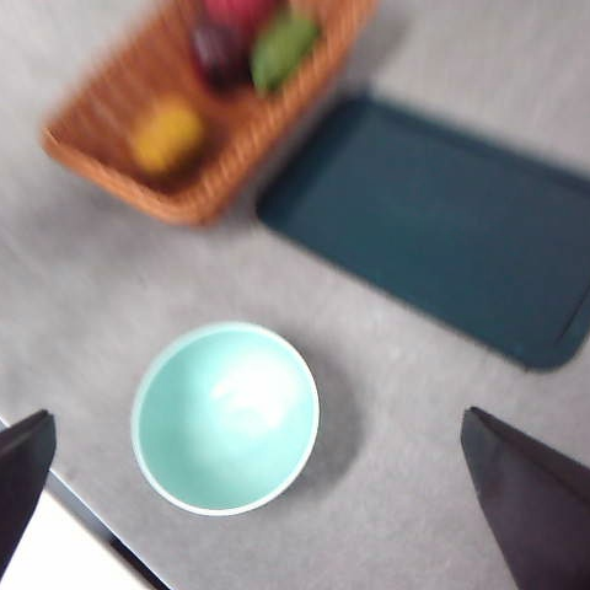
[INFO] camera-to-dark tray seen at (511, 246) distance (millimetres): 413
[INFO] camera-to-bowl seen at (225, 420) distance (millimetres): 395
[INFO] the bowl seen at (225, 420) offset from gripper (L/R) (millimetres; count right as positive): -24
